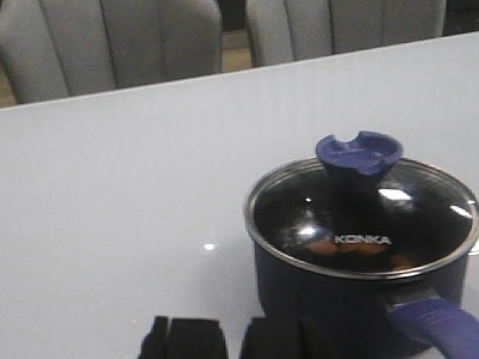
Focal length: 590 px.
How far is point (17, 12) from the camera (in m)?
1.187
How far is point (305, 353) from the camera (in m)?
0.096
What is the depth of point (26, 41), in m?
1.200
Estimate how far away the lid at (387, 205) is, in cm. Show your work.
Physical size ≈ 16.7 cm
Edge pixels: (246, 205), (478, 205)
Size in the image = 478 − 246 = 232 px
Depth = focal length × physical size / size in the image = 590 × 16.7 / 232 = 42.5 cm
